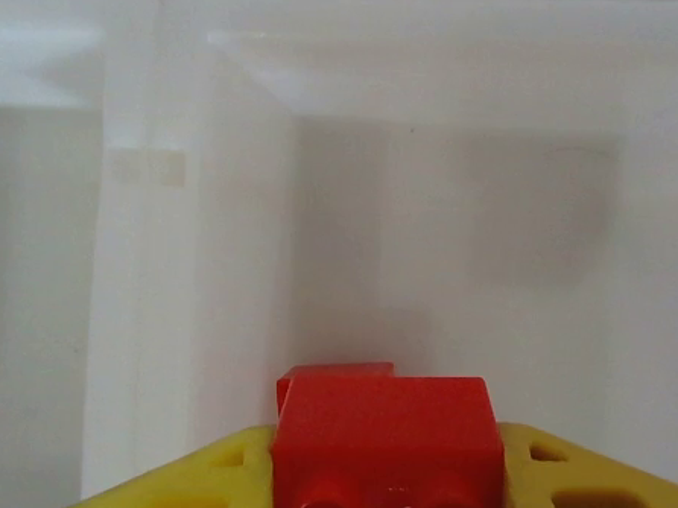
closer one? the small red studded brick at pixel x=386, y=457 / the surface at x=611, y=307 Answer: The small red studded brick at pixel x=386, y=457 is closer to the camera.
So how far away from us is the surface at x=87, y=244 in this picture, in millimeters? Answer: I'd say 204 mm.
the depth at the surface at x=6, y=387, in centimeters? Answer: Roughly 21.0 cm.
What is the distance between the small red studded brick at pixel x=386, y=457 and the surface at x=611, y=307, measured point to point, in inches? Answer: About 4.9 in.
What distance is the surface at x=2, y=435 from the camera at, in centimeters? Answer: Close to 21.1 cm.
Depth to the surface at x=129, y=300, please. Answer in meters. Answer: Approximately 0.117 m.
